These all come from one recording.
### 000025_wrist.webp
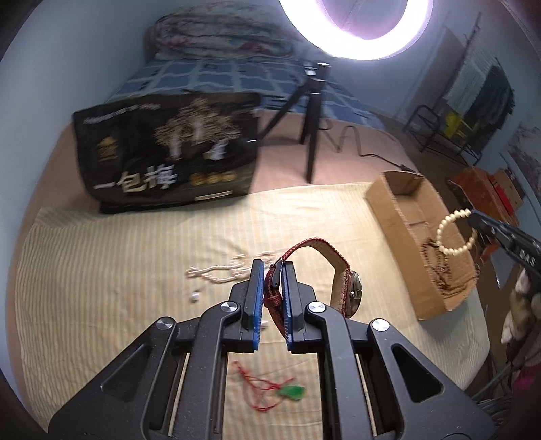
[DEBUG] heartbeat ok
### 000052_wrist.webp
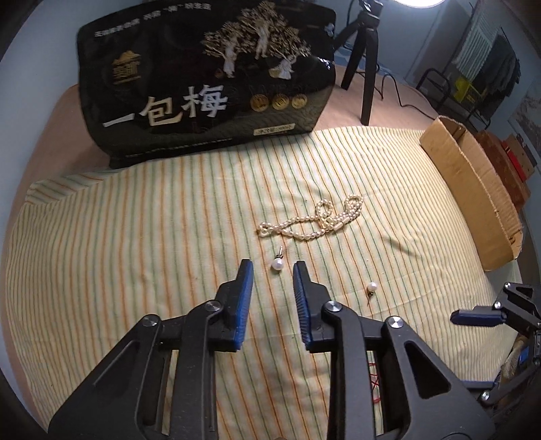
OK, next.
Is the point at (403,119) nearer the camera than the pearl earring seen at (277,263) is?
No
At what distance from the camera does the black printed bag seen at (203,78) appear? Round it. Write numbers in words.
Fourteen centimetres
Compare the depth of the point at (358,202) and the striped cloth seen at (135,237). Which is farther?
The point at (358,202)
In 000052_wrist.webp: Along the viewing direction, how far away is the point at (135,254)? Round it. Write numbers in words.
Thirteen centimetres
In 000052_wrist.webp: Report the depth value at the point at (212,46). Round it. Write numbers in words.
Twelve centimetres
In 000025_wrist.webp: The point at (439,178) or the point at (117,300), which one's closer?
The point at (117,300)
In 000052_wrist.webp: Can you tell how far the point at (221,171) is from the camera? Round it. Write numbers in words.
Eighteen centimetres
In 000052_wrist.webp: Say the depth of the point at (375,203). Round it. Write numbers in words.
Nineteen centimetres
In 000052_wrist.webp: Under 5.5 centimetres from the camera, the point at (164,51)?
No
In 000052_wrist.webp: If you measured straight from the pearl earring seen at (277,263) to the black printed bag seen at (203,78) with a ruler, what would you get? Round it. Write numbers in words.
Sixteen centimetres
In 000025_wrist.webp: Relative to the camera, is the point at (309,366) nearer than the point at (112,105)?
No
